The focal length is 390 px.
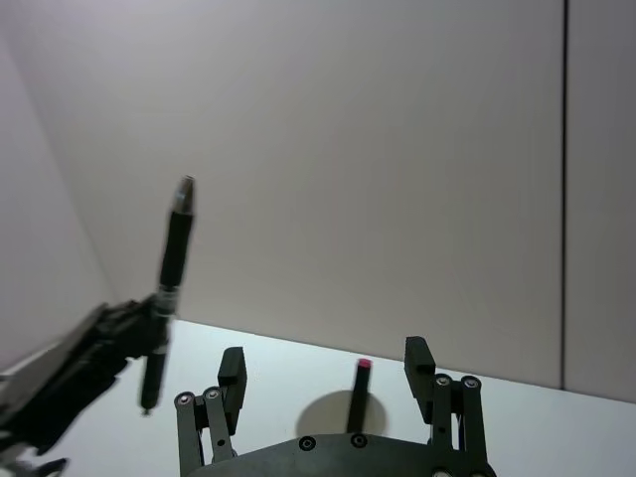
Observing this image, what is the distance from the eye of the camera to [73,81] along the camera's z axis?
2.086 feet

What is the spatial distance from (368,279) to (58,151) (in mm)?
632

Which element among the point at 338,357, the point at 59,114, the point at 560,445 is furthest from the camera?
the point at 59,114

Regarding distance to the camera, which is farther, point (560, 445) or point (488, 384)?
point (488, 384)

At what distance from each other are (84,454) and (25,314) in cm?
39.4

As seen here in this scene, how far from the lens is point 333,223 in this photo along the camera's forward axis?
527 mm

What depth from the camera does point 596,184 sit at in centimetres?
37.1

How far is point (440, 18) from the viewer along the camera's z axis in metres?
0.369

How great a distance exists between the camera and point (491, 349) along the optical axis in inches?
19.62

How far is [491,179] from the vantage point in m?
0.413

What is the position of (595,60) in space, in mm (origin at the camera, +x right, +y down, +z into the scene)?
(239, -153, 332)

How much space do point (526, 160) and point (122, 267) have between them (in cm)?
74.9

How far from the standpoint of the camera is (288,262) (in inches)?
23.37

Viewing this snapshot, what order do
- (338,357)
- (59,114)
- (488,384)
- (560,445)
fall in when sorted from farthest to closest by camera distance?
(59,114) > (338,357) > (488,384) > (560,445)

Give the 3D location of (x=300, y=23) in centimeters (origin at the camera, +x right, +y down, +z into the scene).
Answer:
(-1.8, -23.9, 43.1)

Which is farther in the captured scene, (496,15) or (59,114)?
(59,114)

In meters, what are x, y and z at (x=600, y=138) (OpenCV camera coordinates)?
(0.260, -0.092, 0.354)

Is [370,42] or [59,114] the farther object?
[59,114]

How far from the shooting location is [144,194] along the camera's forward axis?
0.675 meters

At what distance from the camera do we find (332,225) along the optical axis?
0.529m

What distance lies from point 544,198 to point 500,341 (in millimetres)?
193

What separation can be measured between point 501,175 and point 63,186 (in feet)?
2.599

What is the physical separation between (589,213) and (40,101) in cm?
85.5
